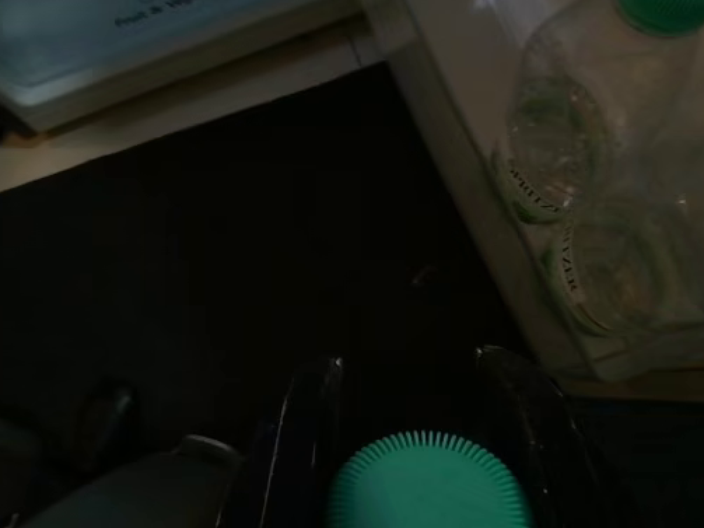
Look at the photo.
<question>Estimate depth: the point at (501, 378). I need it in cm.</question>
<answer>8.9 centimeters.</answer>
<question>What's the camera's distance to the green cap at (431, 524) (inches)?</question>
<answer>2.6 inches.</answer>
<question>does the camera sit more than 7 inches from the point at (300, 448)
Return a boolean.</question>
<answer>False</answer>
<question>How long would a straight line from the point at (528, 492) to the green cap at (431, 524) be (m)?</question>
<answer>0.014 meters.</answer>
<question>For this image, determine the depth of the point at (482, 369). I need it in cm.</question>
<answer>10.0 centimeters.</answer>
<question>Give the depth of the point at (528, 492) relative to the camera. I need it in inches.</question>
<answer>2.8 inches.</answer>
